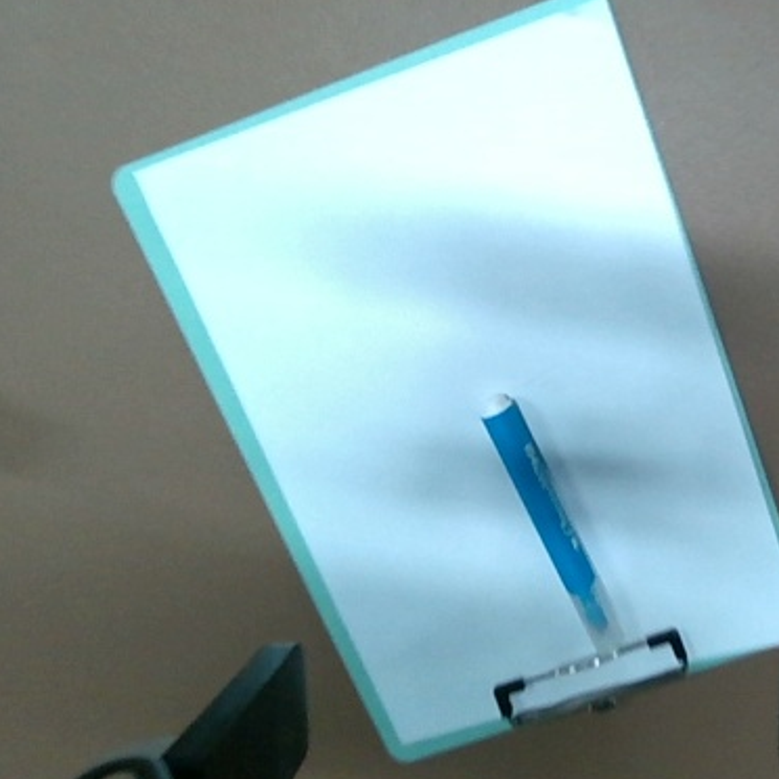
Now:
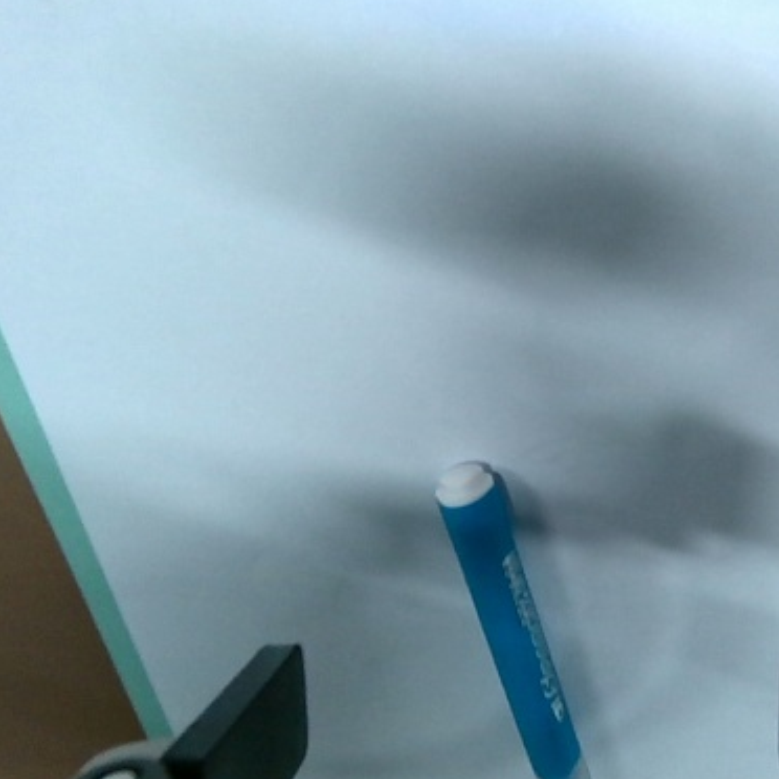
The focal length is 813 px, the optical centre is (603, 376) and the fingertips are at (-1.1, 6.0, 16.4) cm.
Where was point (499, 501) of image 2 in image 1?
[517, 412]
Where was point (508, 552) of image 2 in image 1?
[527, 441]
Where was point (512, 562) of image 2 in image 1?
[530, 448]
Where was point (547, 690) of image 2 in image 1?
[566, 530]
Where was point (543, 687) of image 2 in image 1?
[563, 529]
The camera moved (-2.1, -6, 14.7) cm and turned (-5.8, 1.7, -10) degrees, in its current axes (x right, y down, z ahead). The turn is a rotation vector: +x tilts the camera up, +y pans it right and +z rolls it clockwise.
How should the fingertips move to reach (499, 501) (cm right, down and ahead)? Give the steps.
Same point in image 1: (517, 412)
Lens distortion: small
With the camera's turn undone = (517, 412) rotated by (5.8, -1.7, 10) degrees = (495, 312)
Shift in y = 312 − 501 = -189 px
Pixels from centre = 312 − 376 = -64 px
Depth = (focal length × move down − pixels from centre × move ahead) / shift = (813 × (-6) − (-64) × 14.7) / (-189) = (-4878 − (-940.8)) / (-189) = -3937.2 / (-189) = 20.8 cm
Right of the camera = (x − centre x) × depth / focal length = (499 − 603) × 20.8 / 813 = -2.7 cm
Down from the camera = (y − centre y) × depth / focal length = (501 − 376) × 20.8 / 813 = 3.2 cm
Offset = (right, down, depth) − fingertips = (-2.7, 3.2, 20.8) − (-1.1, 6.0, 16.4) = (-1.6, -2.8, 4.4) cm
If I closed now, would that point be between the fingertips? no
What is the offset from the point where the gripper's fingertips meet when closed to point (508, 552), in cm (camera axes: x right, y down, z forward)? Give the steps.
Same point in image 1: (527, 441)
Lens distortion: small
With the camera's turn undone = (527, 441) rotated by (5.8, -1.7, 10) degrees = (500, 343)
Shift in y = 343 − 552 = -209 px
Pixels from centre = 343 − 376 = -33 px
Depth = (focal length × move down − pixels from centre × move ahead) / shift = (813 × (-6) − (-33) × 14.7) / (-209) = (-4878 − (-485.1)) / (-209) = -4392.9 / (-209) = 21.0 cm
Right of the camera = (x − centre x) × depth / focal length = (508 − 603) × 21.0 / 813 = -2.5 cm
Down from the camera = (y − centre y) × depth / focal length = (552 − 376) × 21.0 / 813 = 4.5 cm
Offset = (right, down, depth) − fingertips = (-2.5, 4.5, 21.0) − (-1.1, 6.0, 16.4) = (-1.4, -1.5, 4.6) cm
If I closed now, would that point be between the fingertips? no
